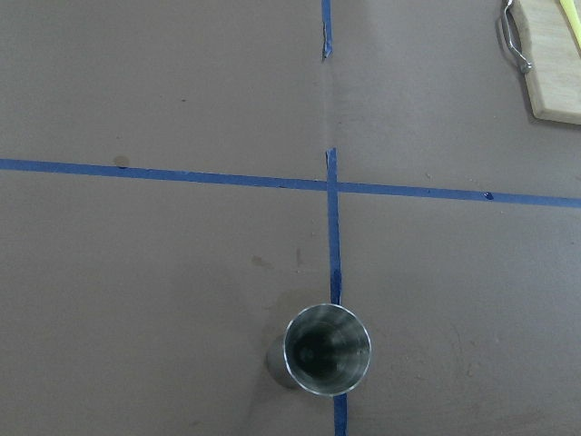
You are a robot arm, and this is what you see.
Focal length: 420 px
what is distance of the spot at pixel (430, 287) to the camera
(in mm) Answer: approximately 371 millimetres
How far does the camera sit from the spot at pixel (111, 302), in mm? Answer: approximately 329 millimetres
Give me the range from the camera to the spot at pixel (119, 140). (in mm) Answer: approximately 381 millimetres
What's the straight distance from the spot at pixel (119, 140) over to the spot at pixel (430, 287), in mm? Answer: approximately 307 millimetres
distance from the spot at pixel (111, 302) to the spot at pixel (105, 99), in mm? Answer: approximately 191 millimetres
